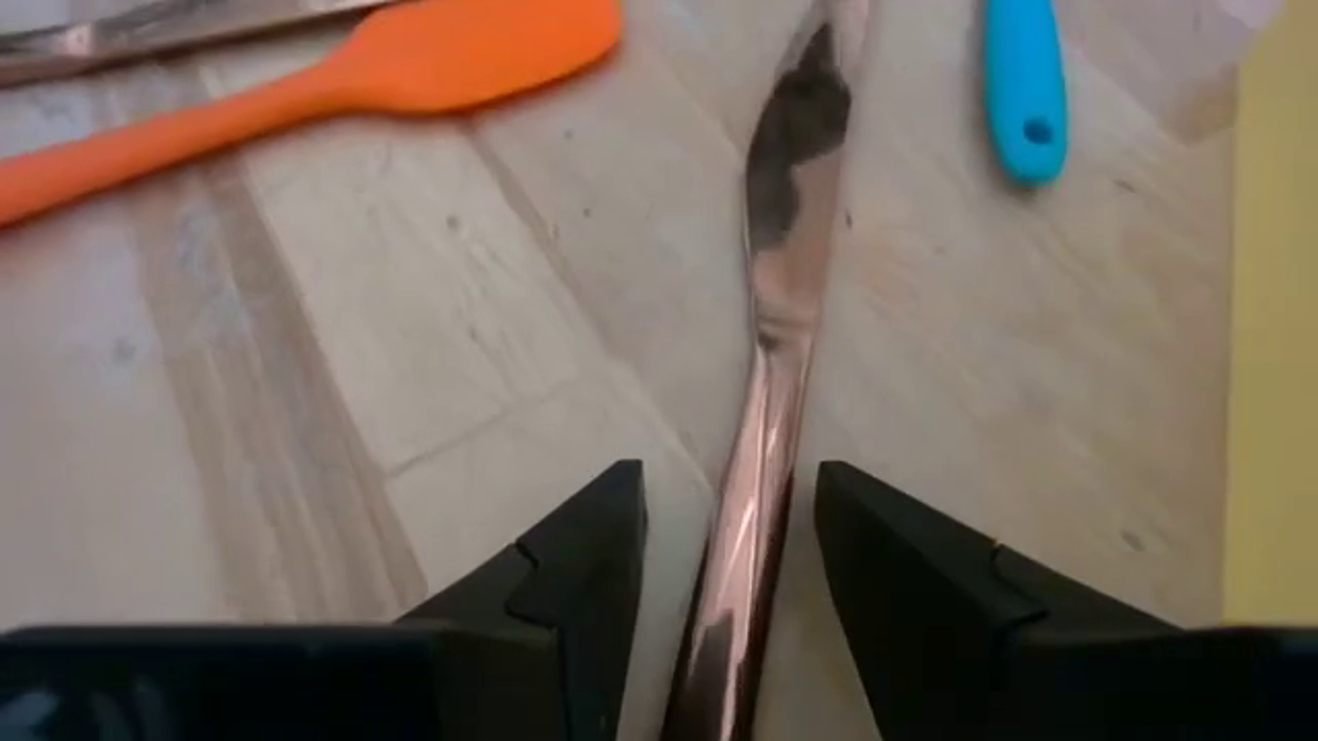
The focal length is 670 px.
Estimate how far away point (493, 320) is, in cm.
11.7
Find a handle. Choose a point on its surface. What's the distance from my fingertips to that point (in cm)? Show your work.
Where the fingertips would meet: pixel (727, 487), depth ≈ 10.9 cm
Handle: pixel (1022, 44), depth ≈ 14.0 cm
Forward = object depth − fingertip depth = 14.0 − 10.9 = 3.1 cm
Right of the fingertips ≈ 6.6 cm
Down from the fingertips ≈ -8.8 cm
Distance = √(forward² + right² + down²) = √(3.1² + 6.6² + (-8.8)²) = 11.4 cm
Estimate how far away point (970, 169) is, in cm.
13.9
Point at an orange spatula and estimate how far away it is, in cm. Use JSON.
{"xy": [491, 38], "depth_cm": 13.9}
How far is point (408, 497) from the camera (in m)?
0.106
